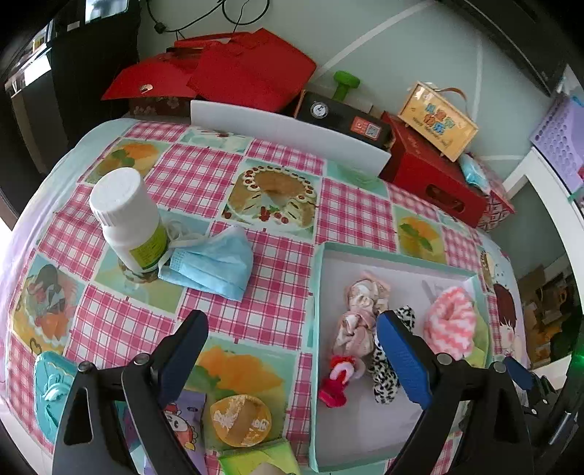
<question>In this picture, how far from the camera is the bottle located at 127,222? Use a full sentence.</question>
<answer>The range from the camera to the bottle located at 127,222 is 138mm.</answer>
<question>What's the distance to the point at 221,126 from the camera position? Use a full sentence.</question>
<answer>Seen from the camera, the point at 221,126 lies at a depth of 375mm.</answer>
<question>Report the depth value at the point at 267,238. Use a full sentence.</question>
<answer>From the viewpoint of this photo, the point at 267,238 is 258mm away.</answer>
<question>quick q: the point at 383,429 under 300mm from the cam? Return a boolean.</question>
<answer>true</answer>
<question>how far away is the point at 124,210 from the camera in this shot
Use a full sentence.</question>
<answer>As far as I can tell, the point at 124,210 is 128mm from the camera.</answer>
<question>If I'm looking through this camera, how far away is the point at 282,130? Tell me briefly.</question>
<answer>The camera depth at the point at 282,130 is 371mm.</answer>
